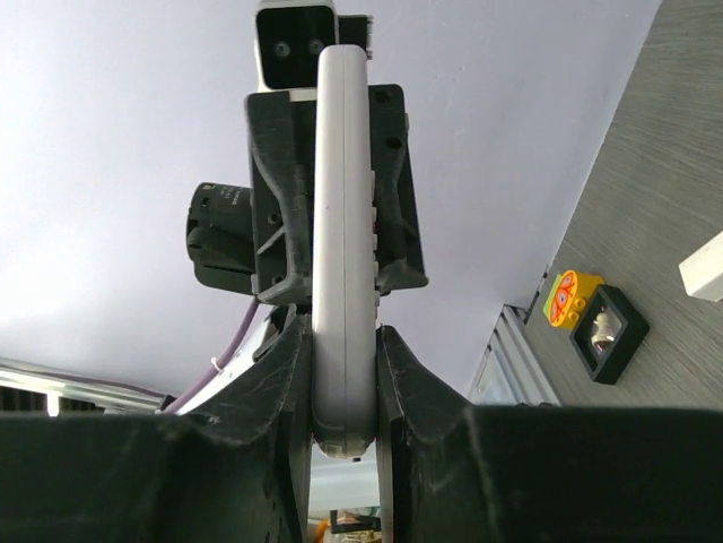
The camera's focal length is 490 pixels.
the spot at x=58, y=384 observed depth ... 76.4 cm
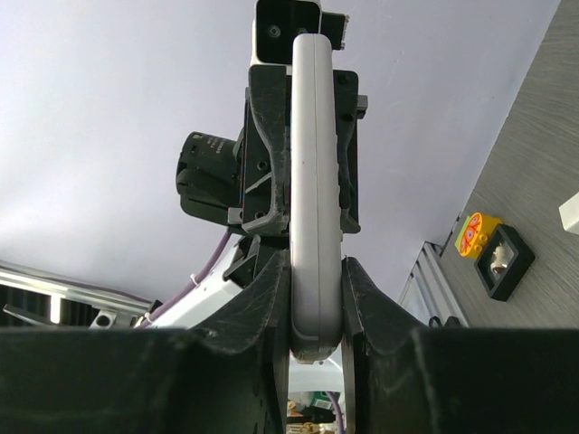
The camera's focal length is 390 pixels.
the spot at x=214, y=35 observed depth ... 62.9 cm
